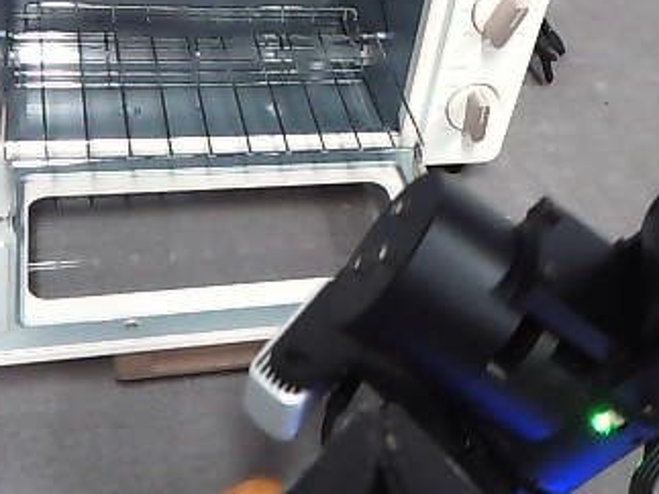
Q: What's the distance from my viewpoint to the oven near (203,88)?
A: 67.3 cm
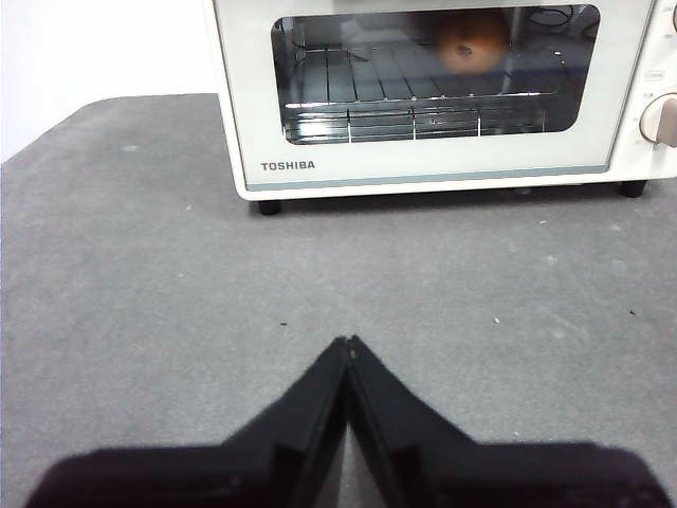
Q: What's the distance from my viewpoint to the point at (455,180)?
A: 38.4 cm
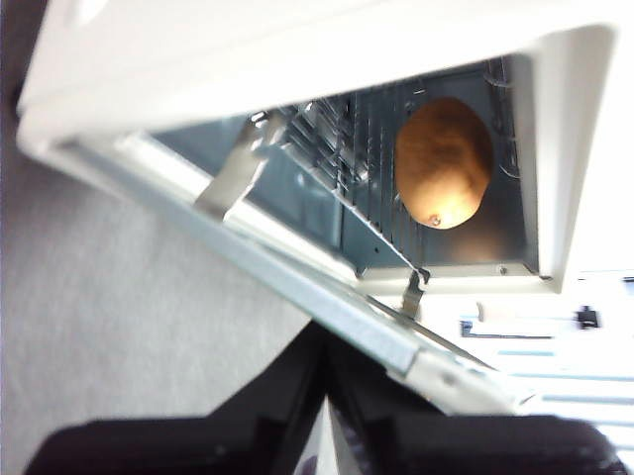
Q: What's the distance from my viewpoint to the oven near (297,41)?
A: 10.1 cm
